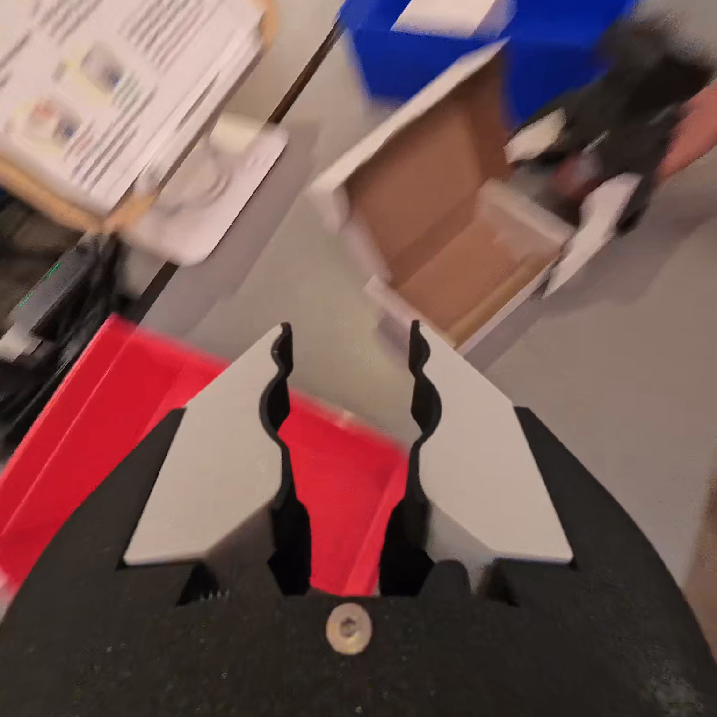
**the point at column 100, row 538 further from lens than the point at column 57, row 195
(Y/N)**
N

**what depth is the point at column 145, row 529 at
Answer in cm.**
6.5 centimetres

**what depth is the point at column 104, row 341 at
Answer in cm.**
33.5 centimetres

**Depth of the point at column 423, row 202 from the viewer (cm)?**
34.6 centimetres

**Measure the straight-line distance from the point at column 104, row 341 to the point at column 635, row 438. Answer in cm.**
46.5 centimetres

**What's the range from the camera to the point at column 387, row 217 (cm)?**
33.2 centimetres

**In this picture, how far from the camera is the point at column 635, row 438 (cm)?**
31.4 centimetres

